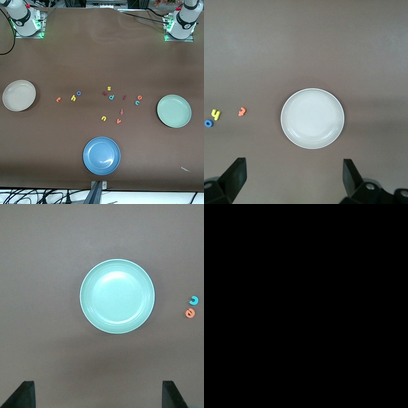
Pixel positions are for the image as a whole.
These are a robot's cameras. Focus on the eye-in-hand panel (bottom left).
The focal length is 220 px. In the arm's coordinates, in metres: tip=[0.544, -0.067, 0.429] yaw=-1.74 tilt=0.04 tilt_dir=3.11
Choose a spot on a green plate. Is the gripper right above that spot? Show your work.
Green plate: at (117, 296)
Spot straight below the gripper: (108, 306)
Error right in the picture ≈ 0.025 m
Error up in the picture ≈ 0.028 m
Picture right, in the arm's axes = (cos(yaw), sin(yaw)) = (cos(-1.74), sin(-1.74)) = (-0.168, -0.986)
Picture up, in the arm's axes = (-sin(yaw), cos(yaw)) = (0.986, -0.168)
Move = error right × picture right + error up × picture up = 0.025 × (-0.168, -0.986) + 0.028 × (0.986, -0.168) = (0.023, -0.029) m
Goal = tip + move = (0.544, -0.067) + (0.023, -0.029) = (0.567, -0.096) m
Distance to move = √(0.023² + (-0.029)²) = 0.037 m
Lined up (within 0.02 m)? 0.037 ≥ 0.02, so no
